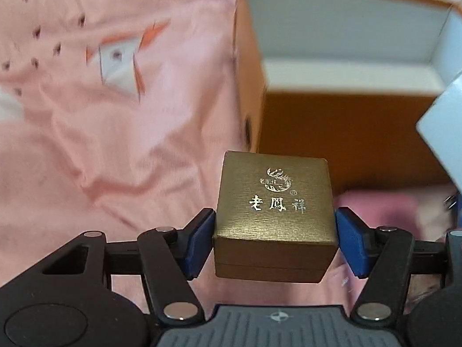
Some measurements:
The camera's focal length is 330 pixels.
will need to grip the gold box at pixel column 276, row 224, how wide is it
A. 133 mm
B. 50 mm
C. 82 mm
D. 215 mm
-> B
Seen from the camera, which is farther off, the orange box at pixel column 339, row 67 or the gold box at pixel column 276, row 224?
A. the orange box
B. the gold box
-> A
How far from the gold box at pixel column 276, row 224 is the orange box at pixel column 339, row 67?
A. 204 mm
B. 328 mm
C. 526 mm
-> B
